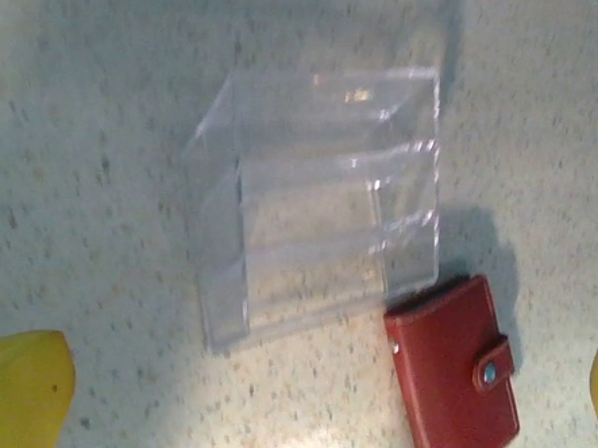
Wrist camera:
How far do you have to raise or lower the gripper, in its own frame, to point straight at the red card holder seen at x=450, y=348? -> The up/down offset of the red card holder seen at x=450, y=348 from the tool axis, in the gripper's frame, is 0.150 m down.
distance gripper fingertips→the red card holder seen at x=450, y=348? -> Around 0.222 m to the red card holder seen at x=450, y=348.
